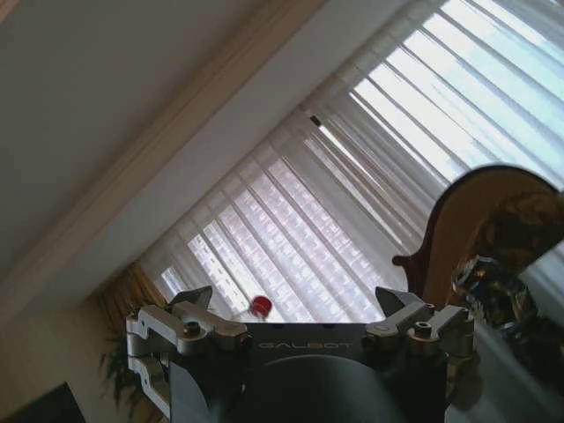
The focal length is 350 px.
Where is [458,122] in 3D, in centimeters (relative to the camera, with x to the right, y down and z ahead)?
(128.7, -65.6, 243.8)

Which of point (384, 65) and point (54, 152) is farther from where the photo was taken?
point (384, 65)

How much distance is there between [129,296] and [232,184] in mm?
1305

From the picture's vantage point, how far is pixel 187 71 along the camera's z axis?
1.975 meters

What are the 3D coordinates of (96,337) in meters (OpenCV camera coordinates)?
(-1.491, 1.013, 2.804)

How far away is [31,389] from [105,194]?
1378mm

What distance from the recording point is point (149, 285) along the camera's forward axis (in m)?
2.946

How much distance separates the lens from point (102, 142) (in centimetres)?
197.4

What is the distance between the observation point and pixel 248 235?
2.821 metres

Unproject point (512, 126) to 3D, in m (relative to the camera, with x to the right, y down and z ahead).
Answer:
(1.591, -0.594, 2.315)

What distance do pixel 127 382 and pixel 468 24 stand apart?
11.033 feet

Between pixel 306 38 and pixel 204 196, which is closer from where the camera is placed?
pixel 306 38

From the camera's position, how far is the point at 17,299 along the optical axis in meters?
2.327

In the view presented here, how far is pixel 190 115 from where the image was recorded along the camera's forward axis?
2.069 meters

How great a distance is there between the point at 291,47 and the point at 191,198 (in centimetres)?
135.9

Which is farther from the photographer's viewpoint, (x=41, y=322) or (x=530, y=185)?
(x=41, y=322)

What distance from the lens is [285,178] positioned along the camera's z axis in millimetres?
2790

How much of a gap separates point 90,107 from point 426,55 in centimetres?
232.7

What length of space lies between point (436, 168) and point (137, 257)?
2.475 meters

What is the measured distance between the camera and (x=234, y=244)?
2850mm

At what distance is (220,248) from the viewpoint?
2.886 meters
